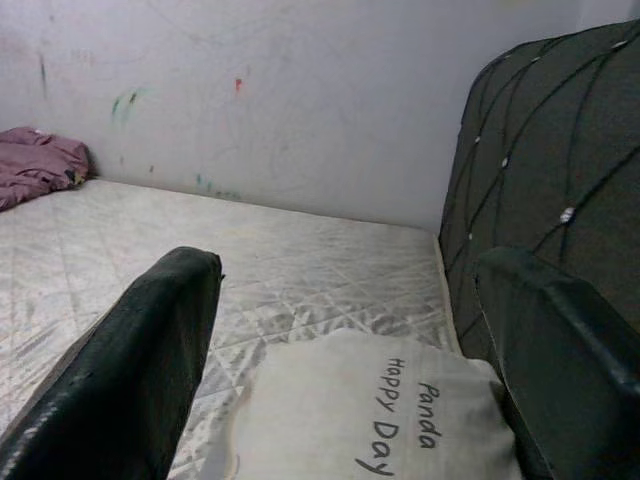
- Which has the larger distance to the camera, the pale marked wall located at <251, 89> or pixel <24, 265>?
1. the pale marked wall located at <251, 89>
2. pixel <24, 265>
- 1. the pale marked wall located at <251, 89>
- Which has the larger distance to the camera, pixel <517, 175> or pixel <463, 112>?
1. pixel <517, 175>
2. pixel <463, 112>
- 2. pixel <463, 112>
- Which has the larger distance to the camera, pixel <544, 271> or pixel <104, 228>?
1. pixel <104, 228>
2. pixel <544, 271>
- 1. pixel <104, 228>
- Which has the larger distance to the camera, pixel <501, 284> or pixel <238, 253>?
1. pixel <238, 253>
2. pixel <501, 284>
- 1. pixel <238, 253>
